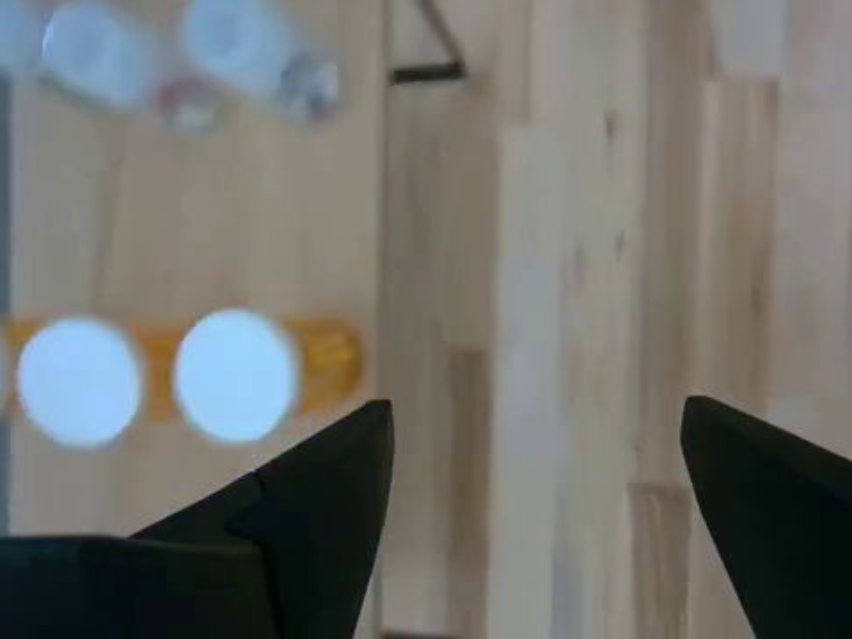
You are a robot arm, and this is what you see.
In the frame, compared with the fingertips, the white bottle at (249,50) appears higher.
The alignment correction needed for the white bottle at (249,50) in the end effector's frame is 9cm to the left and 8cm up.
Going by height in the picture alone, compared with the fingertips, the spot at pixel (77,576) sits lower.
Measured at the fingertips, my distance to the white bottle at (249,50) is 18cm.
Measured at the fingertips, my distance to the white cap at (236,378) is 12cm.
